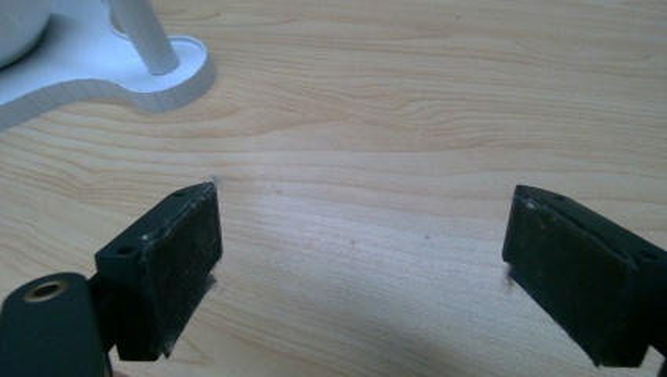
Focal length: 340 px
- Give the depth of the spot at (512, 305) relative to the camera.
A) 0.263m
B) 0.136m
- B
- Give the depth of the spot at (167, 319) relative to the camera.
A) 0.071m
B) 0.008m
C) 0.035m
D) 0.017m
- A
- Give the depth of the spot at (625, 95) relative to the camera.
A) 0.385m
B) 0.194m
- B
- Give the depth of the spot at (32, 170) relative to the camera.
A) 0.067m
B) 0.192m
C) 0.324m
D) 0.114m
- B
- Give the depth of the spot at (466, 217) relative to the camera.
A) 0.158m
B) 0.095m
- A
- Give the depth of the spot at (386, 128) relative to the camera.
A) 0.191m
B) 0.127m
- A
